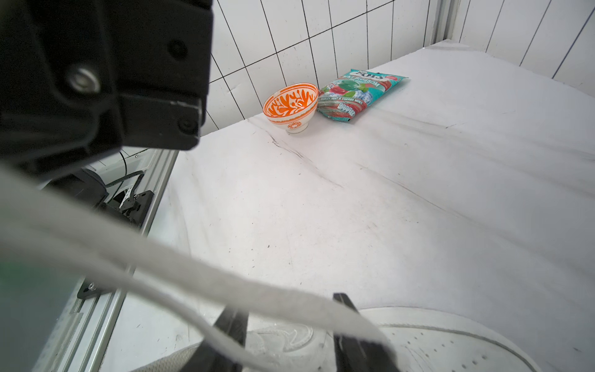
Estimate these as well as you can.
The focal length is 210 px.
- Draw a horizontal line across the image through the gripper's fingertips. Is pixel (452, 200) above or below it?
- Above.
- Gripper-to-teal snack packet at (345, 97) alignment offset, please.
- Right 109 mm; up 51 mm.
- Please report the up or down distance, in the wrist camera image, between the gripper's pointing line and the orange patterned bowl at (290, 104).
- Up 35 mm.
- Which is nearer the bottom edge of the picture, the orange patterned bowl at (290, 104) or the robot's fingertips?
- The robot's fingertips.
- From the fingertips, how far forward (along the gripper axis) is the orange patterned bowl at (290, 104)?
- ~416 mm.
